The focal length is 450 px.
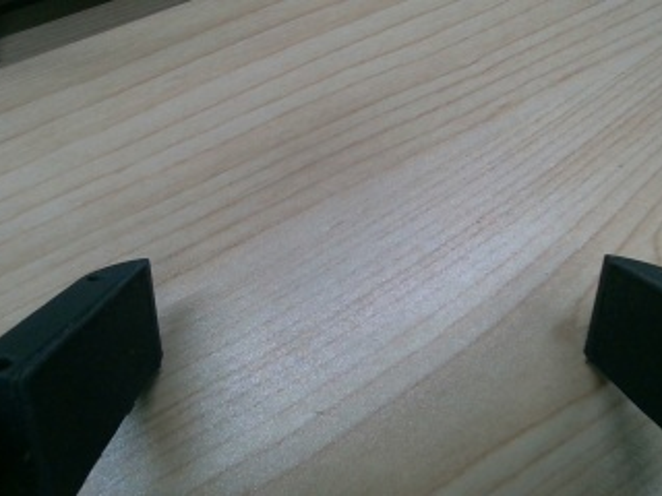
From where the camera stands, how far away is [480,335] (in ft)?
0.29

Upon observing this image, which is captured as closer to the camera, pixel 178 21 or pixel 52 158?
pixel 52 158

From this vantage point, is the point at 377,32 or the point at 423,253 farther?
the point at 377,32

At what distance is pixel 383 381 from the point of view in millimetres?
83

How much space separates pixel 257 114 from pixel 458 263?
0.06 meters

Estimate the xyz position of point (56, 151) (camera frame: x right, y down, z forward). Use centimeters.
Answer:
(-6.6, -2.3, 10.6)

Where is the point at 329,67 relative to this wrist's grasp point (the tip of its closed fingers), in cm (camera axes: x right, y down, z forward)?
(-0.9, -5.5, 0.8)

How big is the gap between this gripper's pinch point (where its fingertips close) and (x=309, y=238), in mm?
22

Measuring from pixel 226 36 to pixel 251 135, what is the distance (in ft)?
0.12

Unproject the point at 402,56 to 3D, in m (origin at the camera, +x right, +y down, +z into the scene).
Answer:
(0.020, -0.053, 0.123)

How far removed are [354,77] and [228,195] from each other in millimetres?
48

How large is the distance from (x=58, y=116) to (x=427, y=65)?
0.317 feet

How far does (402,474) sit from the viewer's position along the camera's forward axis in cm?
7.6

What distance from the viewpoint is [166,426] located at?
7.9cm

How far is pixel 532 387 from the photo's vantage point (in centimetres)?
8.4

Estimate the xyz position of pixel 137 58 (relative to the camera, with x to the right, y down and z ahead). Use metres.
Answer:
(-0.053, -0.052, 0.121)

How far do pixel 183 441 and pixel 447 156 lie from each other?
83 millimetres

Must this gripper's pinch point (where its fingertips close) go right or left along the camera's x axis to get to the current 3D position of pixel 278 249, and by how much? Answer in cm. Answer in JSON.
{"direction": "left", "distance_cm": 2.0}

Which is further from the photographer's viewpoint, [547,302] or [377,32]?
[377,32]

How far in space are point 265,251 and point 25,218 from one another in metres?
0.05

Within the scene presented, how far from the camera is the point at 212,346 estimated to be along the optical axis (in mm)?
86

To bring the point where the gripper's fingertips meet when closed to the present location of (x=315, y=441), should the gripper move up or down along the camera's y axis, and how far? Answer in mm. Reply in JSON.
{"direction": "down", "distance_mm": 27}

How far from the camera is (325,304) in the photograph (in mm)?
90

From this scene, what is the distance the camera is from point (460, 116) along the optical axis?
11.4 cm

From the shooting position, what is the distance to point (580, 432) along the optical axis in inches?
3.15
